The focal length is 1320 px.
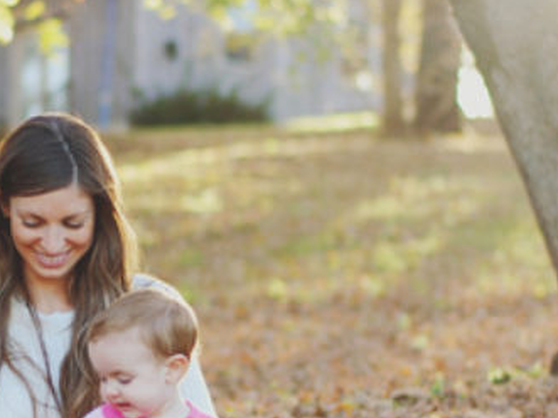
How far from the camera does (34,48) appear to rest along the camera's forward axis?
84.8 feet

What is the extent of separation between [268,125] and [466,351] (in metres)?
19.2

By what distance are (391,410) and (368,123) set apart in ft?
66.6

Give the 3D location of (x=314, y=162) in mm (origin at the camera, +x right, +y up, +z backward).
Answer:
(528, 691, -19986)

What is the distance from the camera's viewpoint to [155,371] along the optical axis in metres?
3.57

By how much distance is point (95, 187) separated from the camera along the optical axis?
4042 mm

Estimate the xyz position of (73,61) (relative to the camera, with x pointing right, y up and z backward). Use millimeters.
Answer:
(-4051, 2898, -26112)

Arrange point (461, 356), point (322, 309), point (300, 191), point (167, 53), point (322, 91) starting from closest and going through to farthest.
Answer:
1. point (461, 356)
2. point (322, 309)
3. point (300, 191)
4. point (167, 53)
5. point (322, 91)

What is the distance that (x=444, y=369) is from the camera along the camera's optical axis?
8305mm

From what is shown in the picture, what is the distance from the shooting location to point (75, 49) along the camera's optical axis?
26.0m

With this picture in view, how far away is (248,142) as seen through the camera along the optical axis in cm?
2254

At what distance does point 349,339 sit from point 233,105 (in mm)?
17995

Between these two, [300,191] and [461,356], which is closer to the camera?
[461,356]

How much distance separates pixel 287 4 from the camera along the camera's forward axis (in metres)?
17.6

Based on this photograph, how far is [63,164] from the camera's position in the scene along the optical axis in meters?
4.00

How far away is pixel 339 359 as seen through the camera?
30.7 ft

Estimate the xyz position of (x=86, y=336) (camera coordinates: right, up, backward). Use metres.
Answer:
(-0.58, -0.38, -3.97)

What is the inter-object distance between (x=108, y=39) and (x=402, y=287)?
15.0 meters

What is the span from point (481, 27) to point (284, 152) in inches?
572

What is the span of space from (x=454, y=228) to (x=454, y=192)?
2.19m

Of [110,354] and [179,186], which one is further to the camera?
[179,186]

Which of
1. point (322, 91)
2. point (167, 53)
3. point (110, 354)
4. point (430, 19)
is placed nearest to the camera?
point (110, 354)

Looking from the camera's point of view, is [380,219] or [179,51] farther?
[179,51]
